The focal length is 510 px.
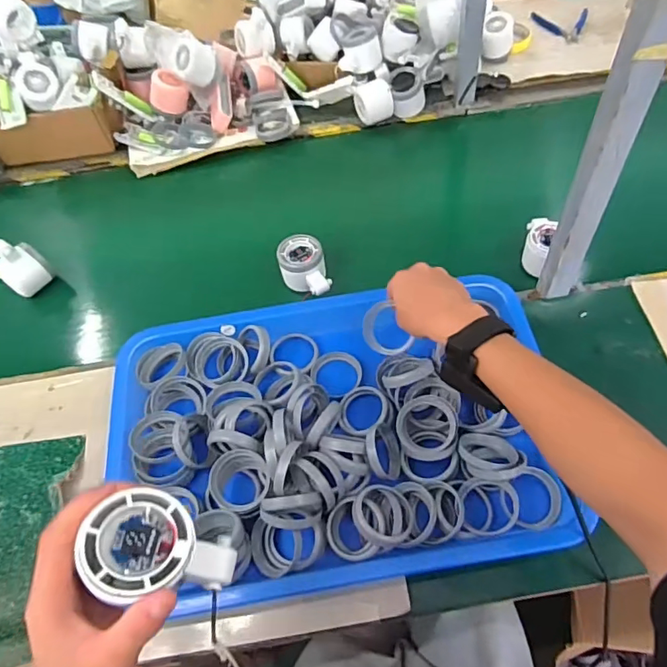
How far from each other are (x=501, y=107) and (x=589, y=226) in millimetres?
472

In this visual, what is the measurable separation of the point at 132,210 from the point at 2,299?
391 mm

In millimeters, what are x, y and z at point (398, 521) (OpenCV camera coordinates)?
(60, 173, 457)

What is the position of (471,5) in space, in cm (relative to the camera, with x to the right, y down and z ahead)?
(20.3, -47.3, 78.0)

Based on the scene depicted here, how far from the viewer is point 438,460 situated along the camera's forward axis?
51.5 centimetres

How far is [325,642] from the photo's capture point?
0.577m

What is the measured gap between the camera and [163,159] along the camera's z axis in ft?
2.897

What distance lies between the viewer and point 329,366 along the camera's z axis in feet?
2.020

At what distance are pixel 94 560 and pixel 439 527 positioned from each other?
0.319 m

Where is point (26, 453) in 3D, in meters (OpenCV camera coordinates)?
(-0.349, 0.139, 0.598)

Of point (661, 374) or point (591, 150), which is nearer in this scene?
point (591, 150)

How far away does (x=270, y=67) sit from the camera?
36.69 inches

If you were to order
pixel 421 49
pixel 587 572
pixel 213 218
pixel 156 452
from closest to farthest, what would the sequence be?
1. pixel 587 572
2. pixel 156 452
3. pixel 421 49
4. pixel 213 218

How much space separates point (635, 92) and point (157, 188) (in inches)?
29.51

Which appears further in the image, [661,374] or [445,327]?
[661,374]

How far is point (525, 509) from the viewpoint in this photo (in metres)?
0.493

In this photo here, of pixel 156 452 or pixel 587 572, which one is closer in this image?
pixel 587 572

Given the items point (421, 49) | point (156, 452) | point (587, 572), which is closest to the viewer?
point (587, 572)

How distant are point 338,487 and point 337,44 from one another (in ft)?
2.496

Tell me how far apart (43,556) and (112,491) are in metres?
0.045

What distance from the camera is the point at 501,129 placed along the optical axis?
968 millimetres

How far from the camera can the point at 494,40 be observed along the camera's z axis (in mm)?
937

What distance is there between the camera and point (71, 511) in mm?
273
